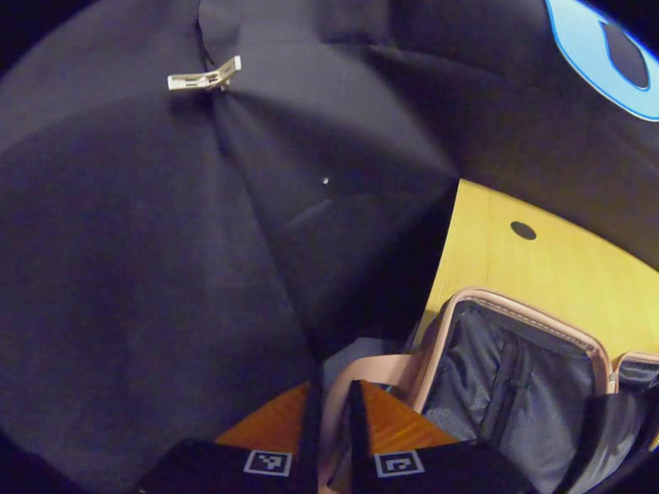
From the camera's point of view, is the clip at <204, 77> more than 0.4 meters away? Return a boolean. False
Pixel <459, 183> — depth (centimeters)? About 55.3 centimeters
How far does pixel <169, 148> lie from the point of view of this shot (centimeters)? About 26.6 centimeters
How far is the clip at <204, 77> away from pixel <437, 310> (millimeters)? About 421 millimeters
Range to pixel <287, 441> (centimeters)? About 7.4 centimeters
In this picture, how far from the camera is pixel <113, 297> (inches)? About 10.5 inches
